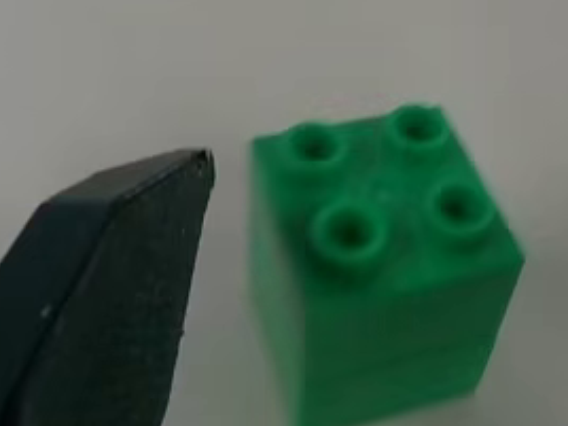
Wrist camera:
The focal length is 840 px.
1. Of the two, the surface at x=272, y=213 and the surface at x=113, y=221, which one is farther back?
the surface at x=272, y=213
2. Estimate how far from the lens the surface at x=410, y=261 is. Answer in inches. Roughly is fine. Write numbers in words.
four inches
3. Not the pixel distance, the real one: how far is the surface at x=497, y=386 from the surface at x=291, y=164? Answer in inches. Roughly is fine. Write numbers in words.
two inches
4. Is the surface at x=497, y=386 in front of the surface at x=312, y=221, as seen from the camera?
no
